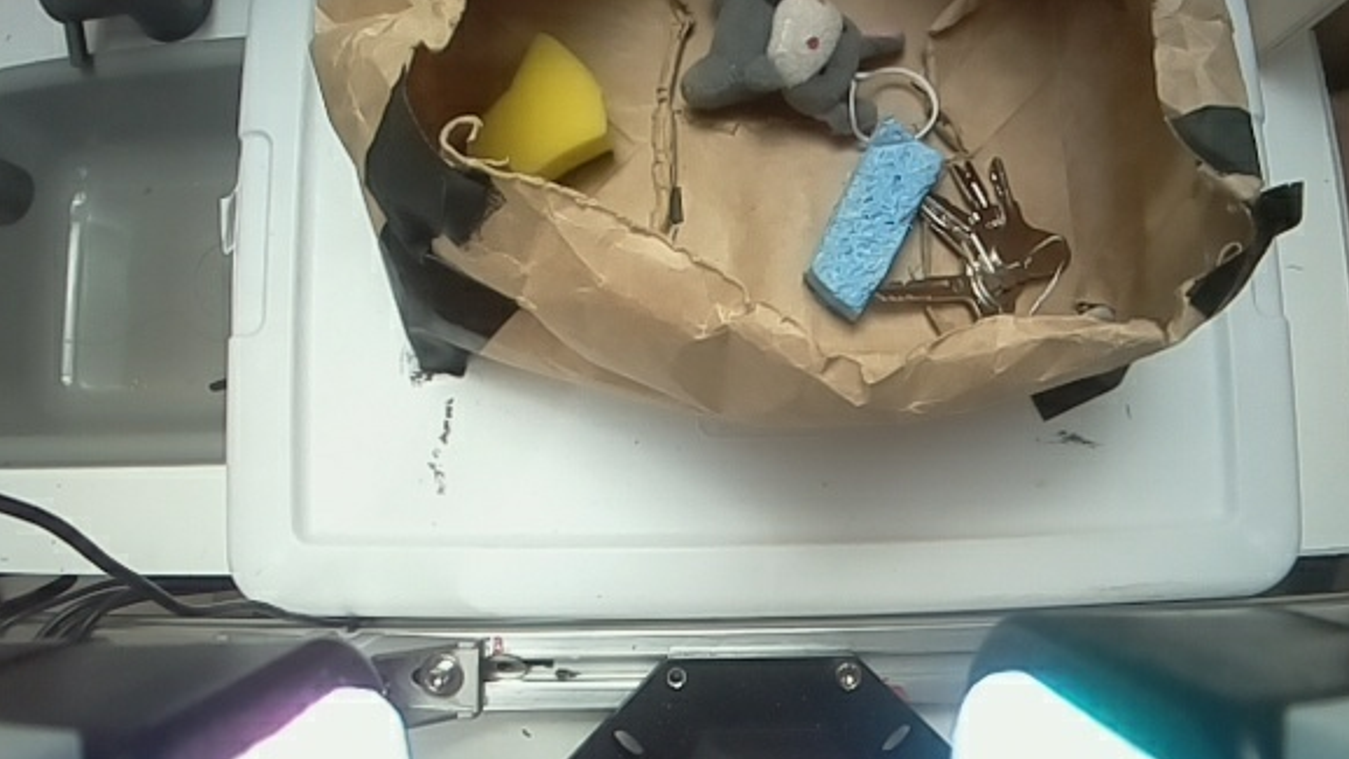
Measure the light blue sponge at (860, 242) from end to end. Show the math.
Physical span ~ 6.9 cm
Endpoints: (828, 306), (913, 139)
Span in pixels = sqrt((913 - 828)**2 + (306 - 139)**2) = 187 px
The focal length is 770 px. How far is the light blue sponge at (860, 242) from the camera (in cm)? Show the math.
Distance from the camera = focal length * physical span / span in pixels = 770 * 6.9 / 187 = 28.4 cm
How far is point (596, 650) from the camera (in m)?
0.294
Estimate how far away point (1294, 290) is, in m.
0.300
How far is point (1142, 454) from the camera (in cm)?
29.5
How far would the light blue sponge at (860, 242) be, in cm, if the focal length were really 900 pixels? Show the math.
Distance from the camera = focal length * physical span / span in pixels = 900 * 6.9 / 187 = 33.2 cm
